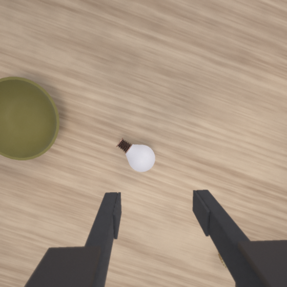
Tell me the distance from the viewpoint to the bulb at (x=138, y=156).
Looks like 22.7 cm.
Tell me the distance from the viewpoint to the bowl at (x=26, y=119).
Looks like 24.6 cm.
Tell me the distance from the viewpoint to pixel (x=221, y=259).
Looks like 26.9 cm.
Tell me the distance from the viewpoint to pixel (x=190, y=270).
Looks like 28.5 cm.
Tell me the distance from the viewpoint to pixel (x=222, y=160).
Looks like 25.8 cm.
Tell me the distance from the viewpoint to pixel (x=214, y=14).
Looks like 23.0 cm.
